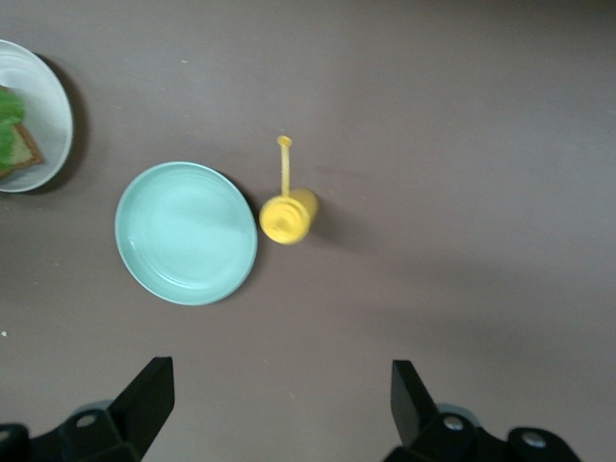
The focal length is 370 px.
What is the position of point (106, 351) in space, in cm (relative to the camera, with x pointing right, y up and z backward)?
(-32.1, -18.8, -58.2)

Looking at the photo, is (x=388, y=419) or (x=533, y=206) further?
(x=388, y=419)

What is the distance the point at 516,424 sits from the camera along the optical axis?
537 millimetres

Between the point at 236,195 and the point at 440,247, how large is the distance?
282mm

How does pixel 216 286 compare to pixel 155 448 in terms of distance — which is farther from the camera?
pixel 155 448

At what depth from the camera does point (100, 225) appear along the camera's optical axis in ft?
1.784

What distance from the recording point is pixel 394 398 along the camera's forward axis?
14.4cm

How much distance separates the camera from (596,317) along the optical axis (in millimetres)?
498

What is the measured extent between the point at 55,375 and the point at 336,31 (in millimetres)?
674

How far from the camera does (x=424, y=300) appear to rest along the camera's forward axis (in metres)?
0.516

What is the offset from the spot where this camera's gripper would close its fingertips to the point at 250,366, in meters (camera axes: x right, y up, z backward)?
(-0.079, -0.142, -0.398)

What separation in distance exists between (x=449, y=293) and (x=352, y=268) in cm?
13.6

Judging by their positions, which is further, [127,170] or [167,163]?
[127,170]

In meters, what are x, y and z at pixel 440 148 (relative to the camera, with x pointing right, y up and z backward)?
(0.167, 0.108, -0.478)

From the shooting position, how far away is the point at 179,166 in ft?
1.625

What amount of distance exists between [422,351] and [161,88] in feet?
1.687

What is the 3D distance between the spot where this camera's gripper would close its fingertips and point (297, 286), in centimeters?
36.8

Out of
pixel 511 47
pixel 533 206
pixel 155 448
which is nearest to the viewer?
pixel 511 47

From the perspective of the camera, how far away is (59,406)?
60.9cm

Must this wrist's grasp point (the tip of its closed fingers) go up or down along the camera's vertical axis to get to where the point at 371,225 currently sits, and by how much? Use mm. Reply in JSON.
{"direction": "up", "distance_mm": 69}

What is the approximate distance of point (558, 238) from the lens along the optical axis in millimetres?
485

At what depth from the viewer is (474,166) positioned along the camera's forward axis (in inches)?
18.83

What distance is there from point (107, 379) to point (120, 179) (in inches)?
12.70

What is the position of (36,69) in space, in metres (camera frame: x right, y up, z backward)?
(-0.371, 0.221, -0.500)

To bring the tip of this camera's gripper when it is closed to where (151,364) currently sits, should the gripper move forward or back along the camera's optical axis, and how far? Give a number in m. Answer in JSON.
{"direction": "back", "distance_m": 0.023}

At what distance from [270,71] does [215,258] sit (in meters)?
0.264

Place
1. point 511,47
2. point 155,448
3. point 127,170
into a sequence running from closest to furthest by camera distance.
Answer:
point 511,47
point 127,170
point 155,448
